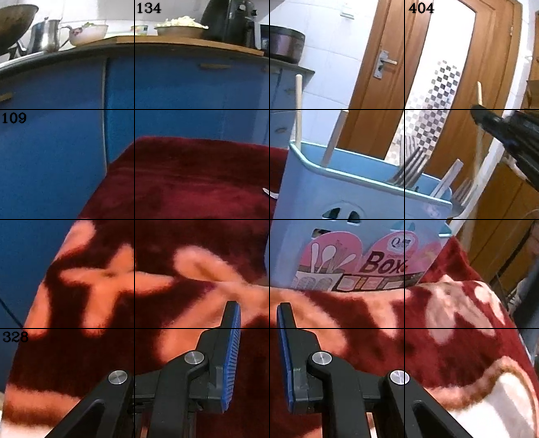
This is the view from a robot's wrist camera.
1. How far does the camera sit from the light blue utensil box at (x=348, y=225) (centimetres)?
18.2 cm
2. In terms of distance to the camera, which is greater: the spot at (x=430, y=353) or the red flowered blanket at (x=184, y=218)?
the red flowered blanket at (x=184, y=218)
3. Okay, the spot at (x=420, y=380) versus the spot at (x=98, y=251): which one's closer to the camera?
the spot at (x=420, y=380)
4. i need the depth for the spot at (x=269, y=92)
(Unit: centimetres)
104.6 cm
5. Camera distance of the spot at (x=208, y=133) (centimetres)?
80.7 cm
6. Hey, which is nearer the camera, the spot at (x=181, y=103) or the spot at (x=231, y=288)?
the spot at (x=231, y=288)
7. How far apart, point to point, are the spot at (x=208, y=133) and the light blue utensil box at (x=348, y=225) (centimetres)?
74.0 cm
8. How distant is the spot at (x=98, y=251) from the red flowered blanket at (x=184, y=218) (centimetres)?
9.7 cm
